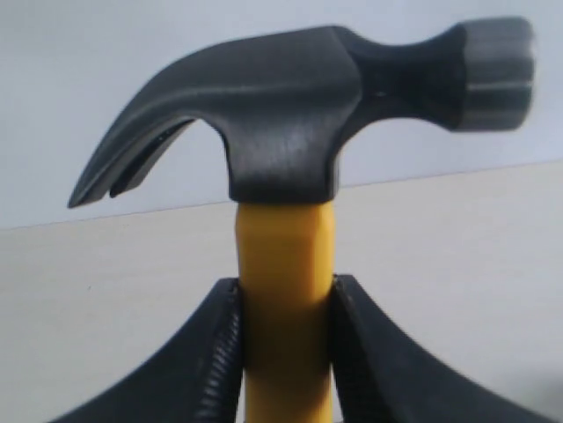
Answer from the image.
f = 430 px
Guess how far the hammer at (281, 150) is from the lens. Roughly is fine. Write numbers in words.

Nine centimetres

Which is the more faraway one, point (259, 229) or point (35, 62)?

Point (35, 62)

Which is closer: point (477, 279), point (549, 352)?

Point (549, 352)

